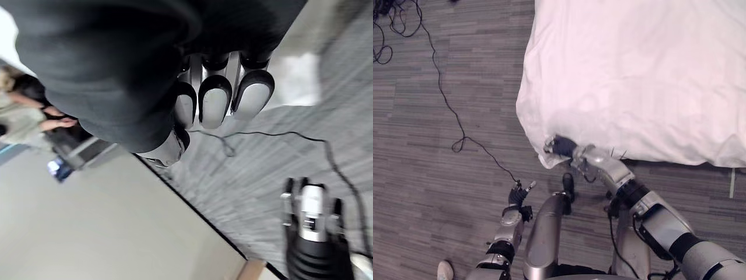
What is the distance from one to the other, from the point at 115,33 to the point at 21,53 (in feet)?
0.062

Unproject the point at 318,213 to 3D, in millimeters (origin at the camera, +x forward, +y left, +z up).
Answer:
(241, -188, -92)

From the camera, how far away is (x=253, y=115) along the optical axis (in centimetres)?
10.4

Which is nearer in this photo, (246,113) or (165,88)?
(165,88)

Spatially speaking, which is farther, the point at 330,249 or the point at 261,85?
the point at 330,249

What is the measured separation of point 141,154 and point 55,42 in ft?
0.192

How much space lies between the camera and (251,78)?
8.5 cm

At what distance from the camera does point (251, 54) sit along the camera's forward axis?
82mm

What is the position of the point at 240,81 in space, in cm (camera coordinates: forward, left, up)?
(9.4, -3.2, 3.5)

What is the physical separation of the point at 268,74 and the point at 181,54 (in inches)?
1.73

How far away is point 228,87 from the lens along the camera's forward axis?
8.6 centimetres

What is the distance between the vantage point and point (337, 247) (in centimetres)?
23.8

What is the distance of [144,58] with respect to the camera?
0.156 feet

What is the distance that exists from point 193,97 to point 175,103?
0.016m

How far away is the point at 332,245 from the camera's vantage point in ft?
0.774

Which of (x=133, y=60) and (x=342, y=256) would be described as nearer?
(x=133, y=60)

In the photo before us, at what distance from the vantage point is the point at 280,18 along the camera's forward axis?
0.199ft

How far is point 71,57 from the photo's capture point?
3.4cm

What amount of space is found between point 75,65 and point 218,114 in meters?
0.077

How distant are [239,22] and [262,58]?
27 millimetres

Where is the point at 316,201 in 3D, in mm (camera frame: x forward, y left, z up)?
(245, -189, -77)

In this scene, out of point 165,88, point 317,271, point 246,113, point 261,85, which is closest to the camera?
point 165,88

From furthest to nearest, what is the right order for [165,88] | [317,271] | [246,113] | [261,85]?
[317,271] → [246,113] → [261,85] → [165,88]
